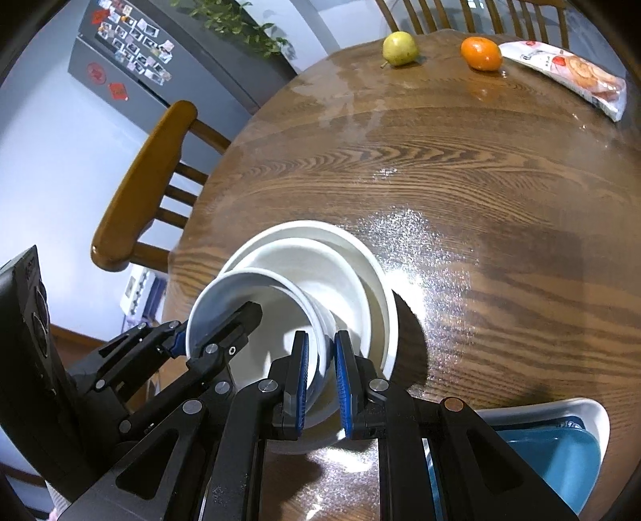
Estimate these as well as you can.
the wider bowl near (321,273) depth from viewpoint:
14.3 centimeters
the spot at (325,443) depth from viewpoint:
10.2 centimeters
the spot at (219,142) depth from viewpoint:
51.4 centimeters
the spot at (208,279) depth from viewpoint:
28.0 centimeters
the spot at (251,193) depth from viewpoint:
30.0 centimeters
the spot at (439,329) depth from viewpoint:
14.6 centimeters
